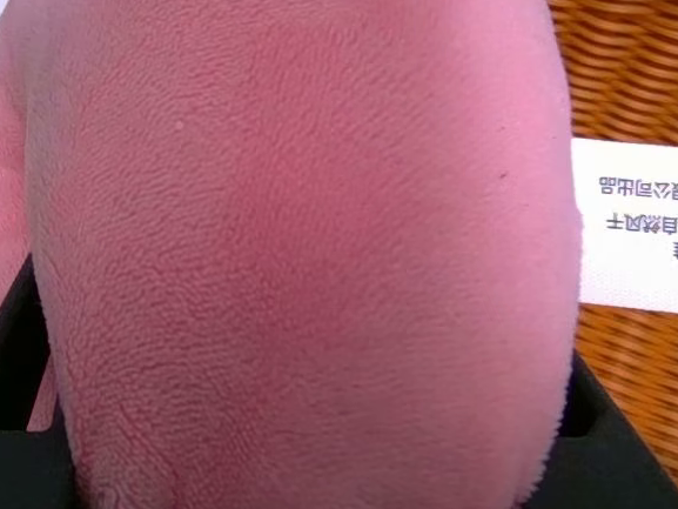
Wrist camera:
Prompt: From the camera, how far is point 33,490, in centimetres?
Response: Approximately 7.5 cm.

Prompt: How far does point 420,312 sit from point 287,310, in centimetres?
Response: Approximately 1.3 cm.

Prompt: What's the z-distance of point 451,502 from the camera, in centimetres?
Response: About 7.8 cm.

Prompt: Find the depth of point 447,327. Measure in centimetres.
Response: Roughly 7.5 cm.

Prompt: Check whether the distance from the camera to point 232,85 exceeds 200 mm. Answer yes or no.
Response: No.

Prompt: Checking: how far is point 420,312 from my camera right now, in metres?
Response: Looks like 0.076 m.

